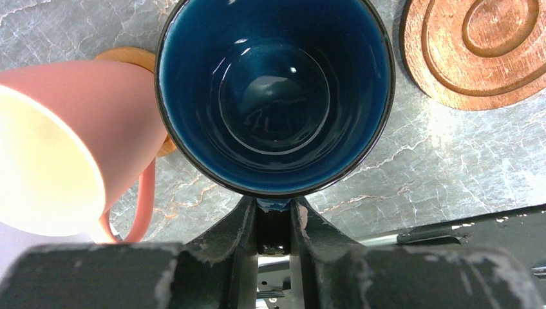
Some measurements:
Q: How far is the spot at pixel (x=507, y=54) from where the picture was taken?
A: 0.176 m.
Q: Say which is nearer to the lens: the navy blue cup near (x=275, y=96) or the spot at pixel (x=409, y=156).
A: The navy blue cup near (x=275, y=96) is closer.
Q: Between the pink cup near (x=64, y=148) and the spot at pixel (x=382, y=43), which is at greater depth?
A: The pink cup near (x=64, y=148), I'd say.
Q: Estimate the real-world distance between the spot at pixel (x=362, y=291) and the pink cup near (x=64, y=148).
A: It comes to 0.140 m.
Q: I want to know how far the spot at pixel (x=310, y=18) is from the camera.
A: Roughly 0.113 m from the viewpoint.
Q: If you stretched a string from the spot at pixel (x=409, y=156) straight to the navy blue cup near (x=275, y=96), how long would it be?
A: roughly 0.139 m
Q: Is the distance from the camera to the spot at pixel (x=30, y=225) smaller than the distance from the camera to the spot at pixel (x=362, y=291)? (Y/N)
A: N.
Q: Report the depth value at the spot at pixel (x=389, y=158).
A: It's about 0.223 m away.
